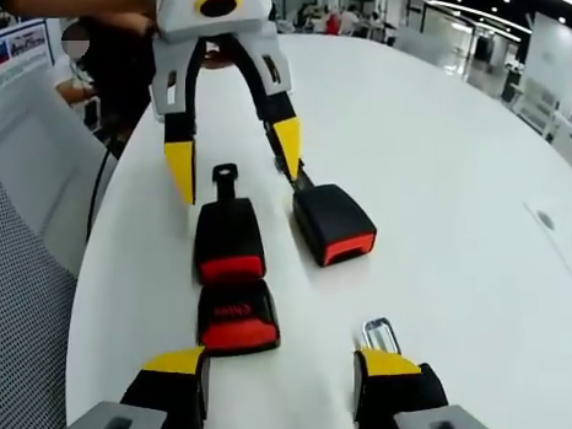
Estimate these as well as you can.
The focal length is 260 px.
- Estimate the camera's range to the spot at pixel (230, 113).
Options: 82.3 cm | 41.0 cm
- 41.0 cm
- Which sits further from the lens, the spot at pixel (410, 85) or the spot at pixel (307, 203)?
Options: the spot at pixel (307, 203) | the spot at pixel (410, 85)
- the spot at pixel (410, 85)
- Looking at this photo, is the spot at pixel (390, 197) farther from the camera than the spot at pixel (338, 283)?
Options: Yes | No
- Yes
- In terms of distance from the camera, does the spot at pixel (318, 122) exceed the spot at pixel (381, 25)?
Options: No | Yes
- No
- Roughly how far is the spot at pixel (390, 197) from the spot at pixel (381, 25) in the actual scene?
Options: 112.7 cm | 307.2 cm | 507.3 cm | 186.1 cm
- 507.3 cm
